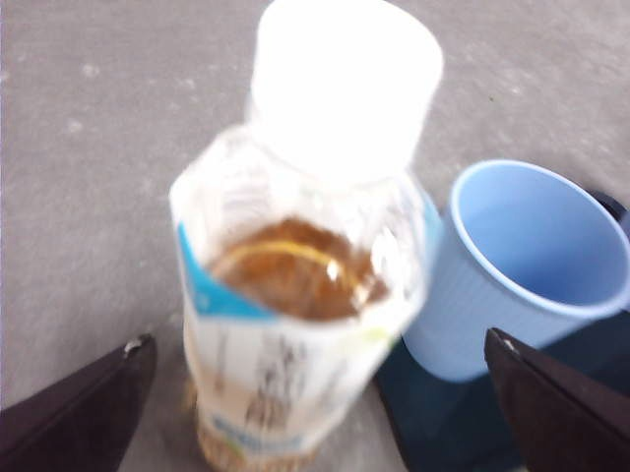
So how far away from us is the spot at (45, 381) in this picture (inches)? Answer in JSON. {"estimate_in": 9.0}
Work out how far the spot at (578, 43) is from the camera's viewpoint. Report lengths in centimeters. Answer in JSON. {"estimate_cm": 57.8}
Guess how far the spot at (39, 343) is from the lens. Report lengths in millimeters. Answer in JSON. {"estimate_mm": 239}
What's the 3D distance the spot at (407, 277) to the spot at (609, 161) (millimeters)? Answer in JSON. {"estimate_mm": 432}
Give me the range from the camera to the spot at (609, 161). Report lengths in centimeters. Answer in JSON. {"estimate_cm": 43.3}
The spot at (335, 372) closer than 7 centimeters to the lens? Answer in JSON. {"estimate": false}
